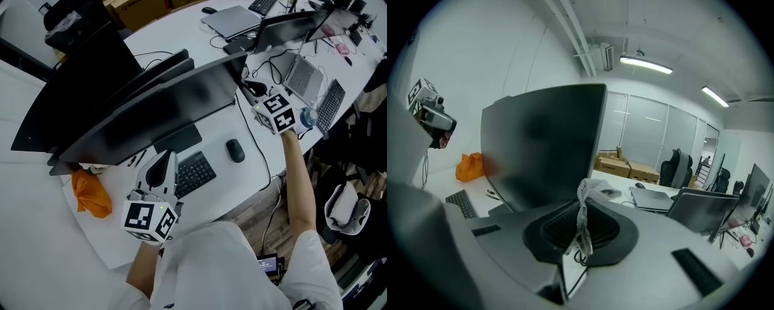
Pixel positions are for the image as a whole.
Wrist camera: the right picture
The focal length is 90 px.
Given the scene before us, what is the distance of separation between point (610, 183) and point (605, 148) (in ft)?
6.419

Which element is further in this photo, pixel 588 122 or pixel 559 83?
pixel 559 83

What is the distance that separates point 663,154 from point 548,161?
3141 mm

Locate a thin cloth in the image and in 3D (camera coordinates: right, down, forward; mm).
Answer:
(582, 227), at (0, 88, 93)

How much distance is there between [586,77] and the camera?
91.21 inches

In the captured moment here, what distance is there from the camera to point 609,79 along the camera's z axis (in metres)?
2.171

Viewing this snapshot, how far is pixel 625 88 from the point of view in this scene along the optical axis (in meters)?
2.113

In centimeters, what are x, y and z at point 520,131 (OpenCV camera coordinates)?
(-9.7, -3.7, 12.6)

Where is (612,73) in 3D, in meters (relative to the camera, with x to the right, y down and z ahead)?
(0.900, -2.387, 2.092)

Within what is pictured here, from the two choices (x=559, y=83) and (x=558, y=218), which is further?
(x=559, y=83)

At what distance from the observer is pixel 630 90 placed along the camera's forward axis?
207.7 centimetres

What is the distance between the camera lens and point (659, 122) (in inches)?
79.93

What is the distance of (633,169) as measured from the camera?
1.844 metres

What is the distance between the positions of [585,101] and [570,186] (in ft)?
0.328

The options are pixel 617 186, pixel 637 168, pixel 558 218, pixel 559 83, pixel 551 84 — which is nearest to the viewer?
pixel 558 218

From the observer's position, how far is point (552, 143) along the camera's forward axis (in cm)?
10.4

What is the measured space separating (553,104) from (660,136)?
9.897ft

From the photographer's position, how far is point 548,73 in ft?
3.883
